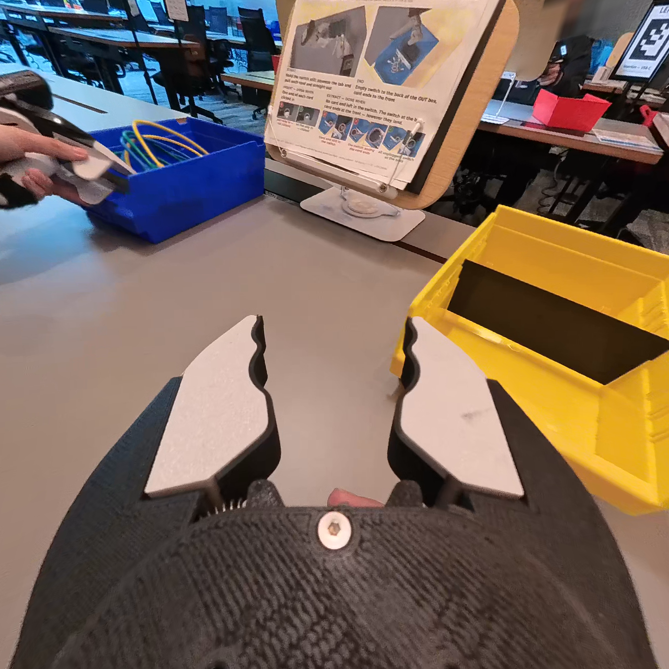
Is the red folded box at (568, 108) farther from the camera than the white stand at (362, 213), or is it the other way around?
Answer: Looks like the red folded box.
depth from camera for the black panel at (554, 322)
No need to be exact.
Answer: Roughly 30 cm from the viewpoint.
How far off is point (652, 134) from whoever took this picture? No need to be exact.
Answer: Close to 138 cm.
